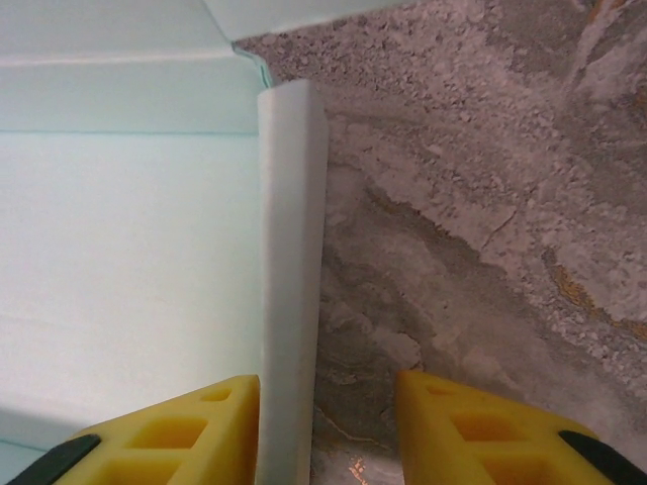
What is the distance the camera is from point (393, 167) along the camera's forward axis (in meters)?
0.092

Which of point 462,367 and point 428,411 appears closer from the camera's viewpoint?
point 428,411

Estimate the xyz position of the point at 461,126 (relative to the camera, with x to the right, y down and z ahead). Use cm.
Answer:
(3.0, -2.6, 8.7)

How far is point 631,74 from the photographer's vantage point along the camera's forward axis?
0.258 ft

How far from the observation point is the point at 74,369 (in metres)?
0.119

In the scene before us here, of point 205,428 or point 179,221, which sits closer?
point 205,428

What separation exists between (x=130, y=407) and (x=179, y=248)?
5.1 centimetres

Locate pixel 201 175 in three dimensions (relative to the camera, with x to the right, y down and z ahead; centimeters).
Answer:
(-3.2, -1.8, 10.3)

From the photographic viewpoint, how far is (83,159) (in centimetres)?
11.2

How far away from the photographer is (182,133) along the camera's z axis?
10.3cm

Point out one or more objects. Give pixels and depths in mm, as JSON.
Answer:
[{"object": "paper box", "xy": [121, 283], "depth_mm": 112}]

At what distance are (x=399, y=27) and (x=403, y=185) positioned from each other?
0.116 ft

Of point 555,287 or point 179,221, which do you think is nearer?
point 555,287

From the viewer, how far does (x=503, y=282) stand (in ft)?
0.288

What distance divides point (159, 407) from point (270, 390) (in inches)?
0.83

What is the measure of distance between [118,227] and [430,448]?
96 mm

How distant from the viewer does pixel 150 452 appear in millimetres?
60

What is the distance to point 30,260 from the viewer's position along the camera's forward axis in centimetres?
11.9
